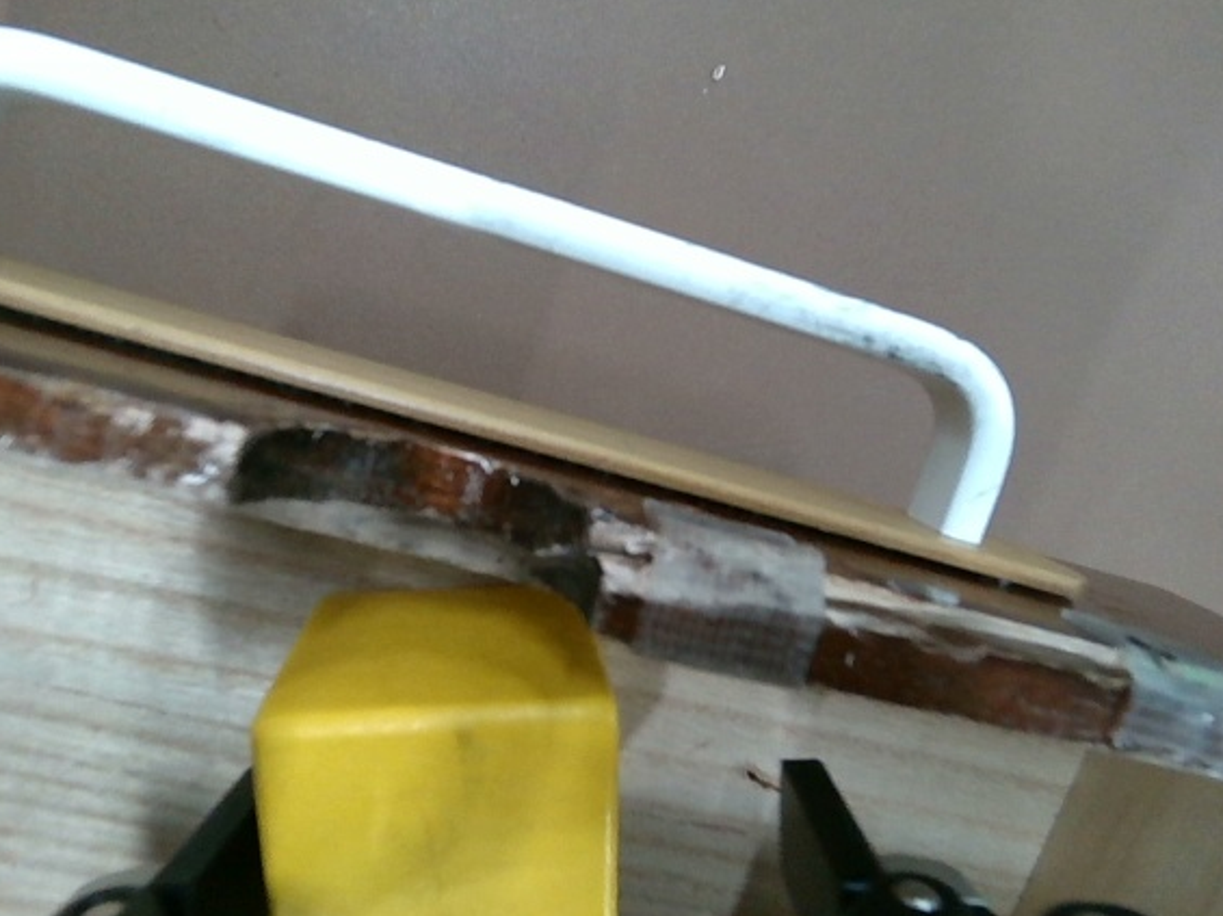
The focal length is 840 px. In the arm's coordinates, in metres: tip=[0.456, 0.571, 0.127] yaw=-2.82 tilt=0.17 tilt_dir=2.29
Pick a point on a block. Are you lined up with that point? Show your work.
Block: at (438, 793)
Where the gripper would land: (539, 778)
Offset right in the picture ≈ -0.013 m
Offset up in the picture ≈ 0.030 m
Picture right, in the arm's axes = (cos(yaw), sin(yaw)) = (cos(-2.82), sin(-2.82)) = (-0.949, -0.316)
Picture up, in the arm's axes = (-sin(yaw), cos(yaw)) = (0.316, -0.949)
Move = offset right × picture right + offset up × picture up = -0.013 × (-0.949, -0.316) + 0.030 × (0.316, -0.949) = (0.022, -0.024) m
New position = tip + move = (0.456, 0.571) + (0.022, -0.024) = (0.478, 0.547) m
Distance to move = √(0.022² + (-0.024)²) = 0.033 m
Lined up (within 0.02 m)? 0.033 ≥ 0.02, so no
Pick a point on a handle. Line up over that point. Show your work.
Handle: at (459, 200)
Where the gripper would land: (539, 778)
Offset right in the picture ≈ -0.008 m
Offset up in the picture ≈ 0.107 m
Picture right, in the arm's axes = (cos(yaw), sin(yaw)) = (cos(-2.82), sin(-2.82)) = (-0.949, -0.316)
Picture up, in the arm's axes = (-sin(yaw), cos(yaw)) = (0.316, -0.949)
Move = offset right × picture right + offset up × picture up = -0.008 × (-0.949, -0.316) + 0.107 × (0.316, -0.949) = (0.041, -0.099) m
New position = tip + move = (0.456, 0.571) + (0.041, -0.099) = (0.497, 0.472) m
Distance to move = √(0.041² + (-0.099)²) = 0.107 m
Already lined up (within 0.02 m)? 0.107 ≥ 0.02, so no
